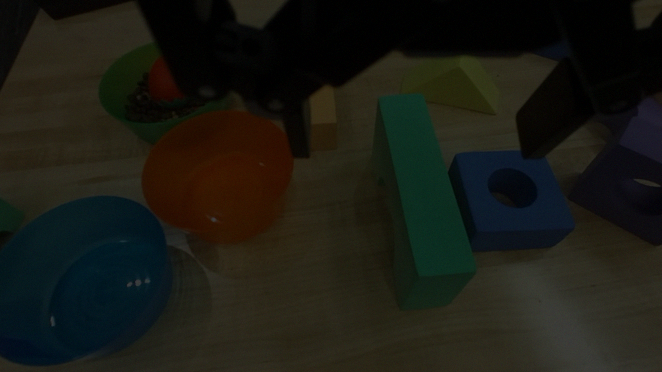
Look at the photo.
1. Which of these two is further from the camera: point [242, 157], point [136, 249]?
point [242, 157]
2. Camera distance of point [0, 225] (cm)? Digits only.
35.2
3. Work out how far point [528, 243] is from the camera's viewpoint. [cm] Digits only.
33.2
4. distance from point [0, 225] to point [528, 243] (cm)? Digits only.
48.0
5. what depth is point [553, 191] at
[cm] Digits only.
32.8
